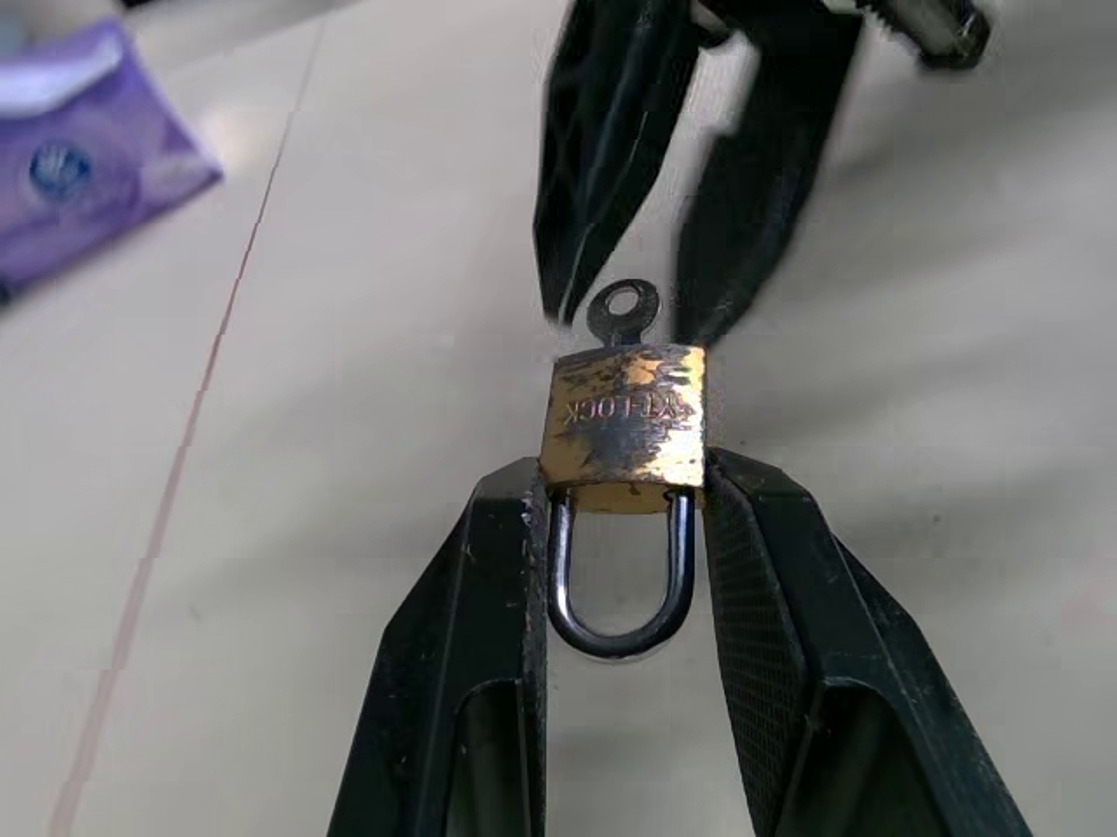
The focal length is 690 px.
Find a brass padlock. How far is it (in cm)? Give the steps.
Location: (622, 452)
Opposite edges: (541, 469), (702, 469)
Size in the image = 702 − 541 = 161 px
True size ≈ 2.2 cm
Distance from the camera = focal length × true size / size in the image = 690 × 2.2 / 161 = 9.4 cm
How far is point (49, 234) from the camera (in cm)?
33.0
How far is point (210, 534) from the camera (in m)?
0.215
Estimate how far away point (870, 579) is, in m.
0.068
